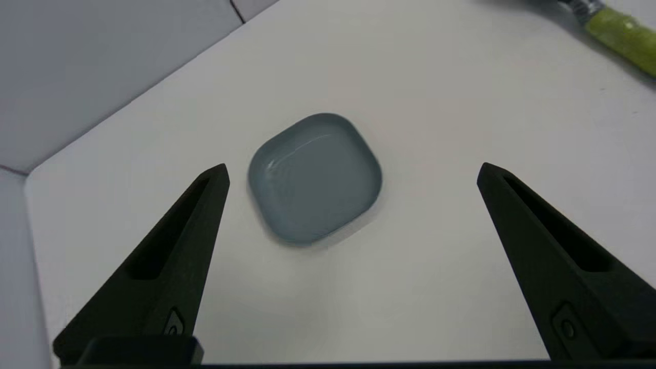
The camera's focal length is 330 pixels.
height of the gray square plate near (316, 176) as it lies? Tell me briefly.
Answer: Its top is 16 mm up.
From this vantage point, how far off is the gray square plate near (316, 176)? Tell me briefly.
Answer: Close to 373 mm.
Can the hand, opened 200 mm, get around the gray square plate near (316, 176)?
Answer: yes
